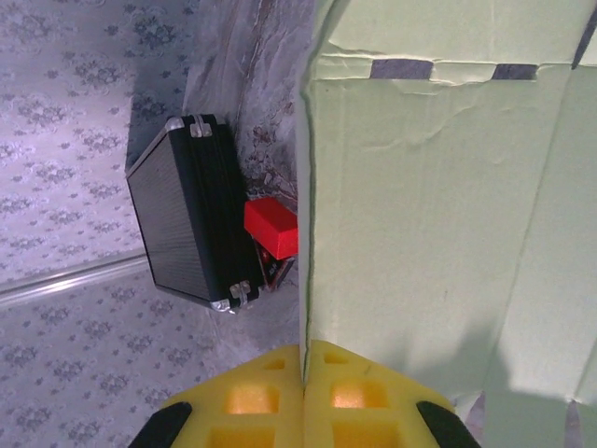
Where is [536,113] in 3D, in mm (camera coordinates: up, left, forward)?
(49, -105, 160)

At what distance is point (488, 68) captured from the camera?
0.507ft

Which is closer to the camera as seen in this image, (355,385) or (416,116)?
(355,385)

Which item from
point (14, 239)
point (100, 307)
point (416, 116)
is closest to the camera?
point (416, 116)

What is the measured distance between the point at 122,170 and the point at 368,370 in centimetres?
61.7

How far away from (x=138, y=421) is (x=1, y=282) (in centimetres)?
37.4

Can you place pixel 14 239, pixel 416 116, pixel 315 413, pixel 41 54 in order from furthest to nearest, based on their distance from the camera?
pixel 14 239, pixel 41 54, pixel 416 116, pixel 315 413

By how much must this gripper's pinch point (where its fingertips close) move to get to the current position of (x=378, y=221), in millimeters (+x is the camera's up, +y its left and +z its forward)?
(37, -34, 70)

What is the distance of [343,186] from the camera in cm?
15.8

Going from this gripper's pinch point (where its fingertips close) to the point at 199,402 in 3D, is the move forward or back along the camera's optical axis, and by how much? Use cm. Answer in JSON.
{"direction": "back", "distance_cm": 2.9}

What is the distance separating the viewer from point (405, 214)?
164mm

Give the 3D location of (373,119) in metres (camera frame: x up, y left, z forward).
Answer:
(0.044, -0.031, 0.153)

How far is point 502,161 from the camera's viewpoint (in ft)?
0.54

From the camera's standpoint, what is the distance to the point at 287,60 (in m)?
0.29

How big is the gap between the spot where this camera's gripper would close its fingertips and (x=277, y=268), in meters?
0.27

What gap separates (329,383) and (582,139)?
0.16 metres

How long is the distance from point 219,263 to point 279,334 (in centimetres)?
11.3

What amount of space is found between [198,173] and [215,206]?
0.124 ft

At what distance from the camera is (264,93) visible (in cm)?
32.8

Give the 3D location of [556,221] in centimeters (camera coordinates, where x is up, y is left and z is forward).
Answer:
(0.1, -12.1, 16.9)

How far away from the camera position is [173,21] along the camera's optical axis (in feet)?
1.40

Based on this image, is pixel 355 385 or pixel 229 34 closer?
pixel 355 385

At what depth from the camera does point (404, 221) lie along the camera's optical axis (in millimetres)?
165

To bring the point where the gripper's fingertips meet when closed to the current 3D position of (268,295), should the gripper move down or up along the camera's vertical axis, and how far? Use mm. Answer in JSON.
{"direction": "down", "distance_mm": 46}

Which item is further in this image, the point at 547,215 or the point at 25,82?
the point at 25,82

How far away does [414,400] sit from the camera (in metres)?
0.06

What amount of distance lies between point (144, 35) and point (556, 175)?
44.6 centimetres
